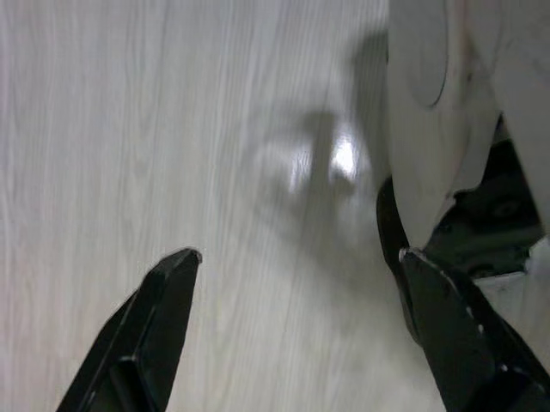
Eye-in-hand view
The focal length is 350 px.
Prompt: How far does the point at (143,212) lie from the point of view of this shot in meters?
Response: 0.389 m

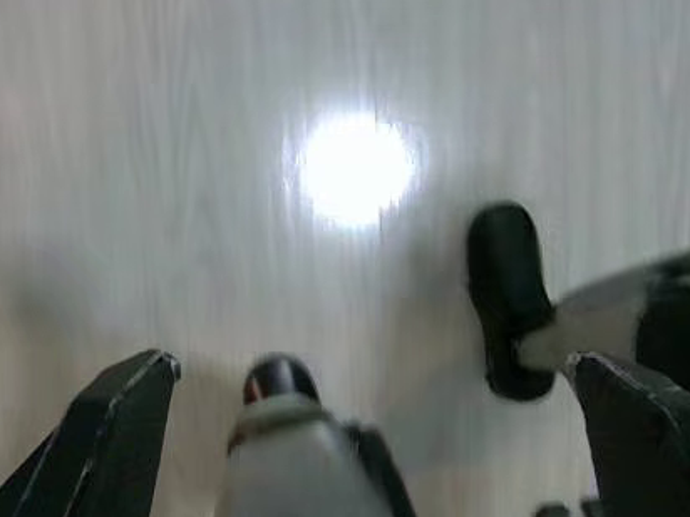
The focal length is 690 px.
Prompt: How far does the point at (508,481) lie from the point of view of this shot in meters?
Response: 0.643 m

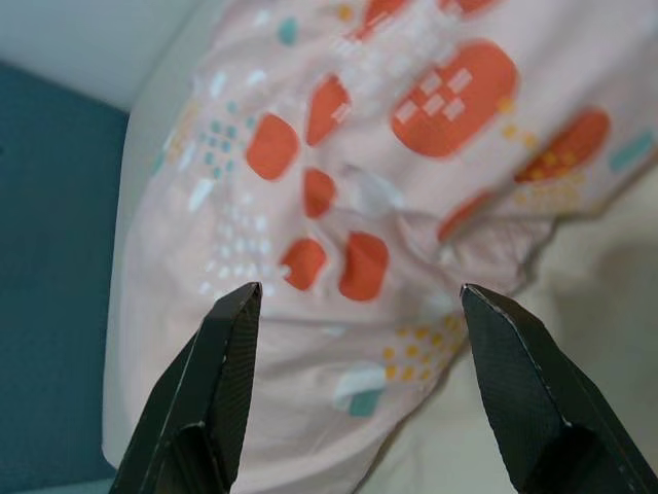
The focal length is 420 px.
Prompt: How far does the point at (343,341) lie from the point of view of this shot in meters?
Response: 0.196 m

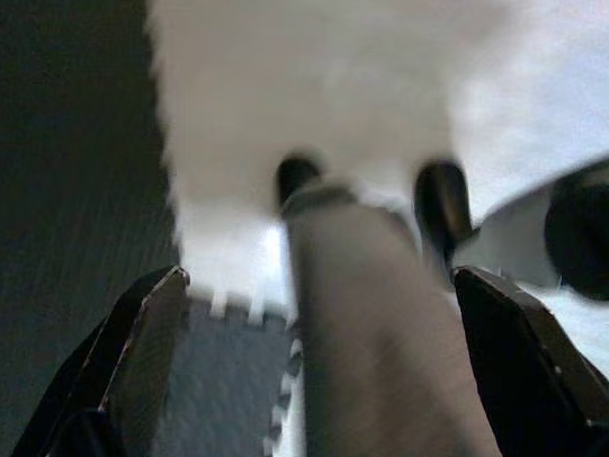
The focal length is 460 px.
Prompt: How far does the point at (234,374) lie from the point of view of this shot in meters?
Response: 0.637 m

